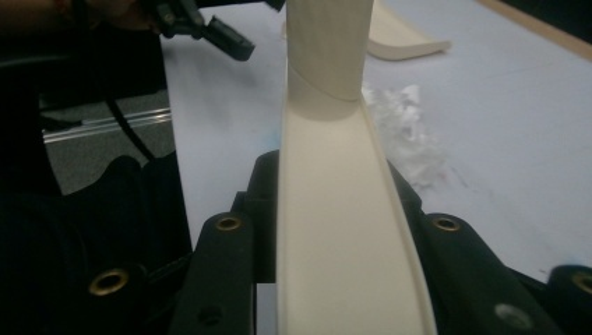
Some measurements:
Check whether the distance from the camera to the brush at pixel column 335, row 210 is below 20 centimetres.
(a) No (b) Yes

b

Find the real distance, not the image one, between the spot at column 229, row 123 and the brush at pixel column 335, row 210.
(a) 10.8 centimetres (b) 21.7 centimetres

b

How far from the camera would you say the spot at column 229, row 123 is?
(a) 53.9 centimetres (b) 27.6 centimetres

b

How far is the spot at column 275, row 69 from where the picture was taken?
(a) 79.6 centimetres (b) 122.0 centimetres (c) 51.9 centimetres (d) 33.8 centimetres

d

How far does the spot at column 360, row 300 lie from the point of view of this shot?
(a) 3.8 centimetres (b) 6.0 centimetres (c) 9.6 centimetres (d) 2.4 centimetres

b

